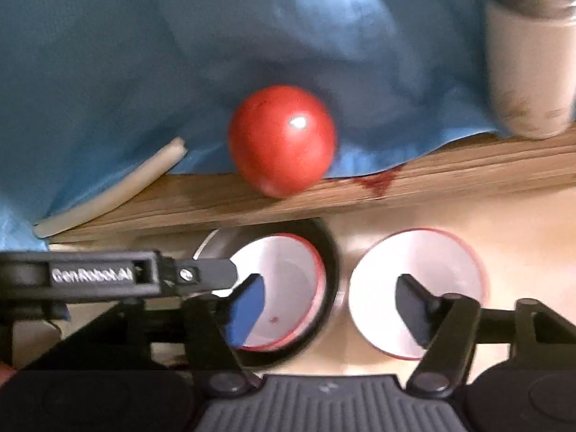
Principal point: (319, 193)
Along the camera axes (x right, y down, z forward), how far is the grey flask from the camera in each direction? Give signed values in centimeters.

[10.5, -7.0, 14.5]

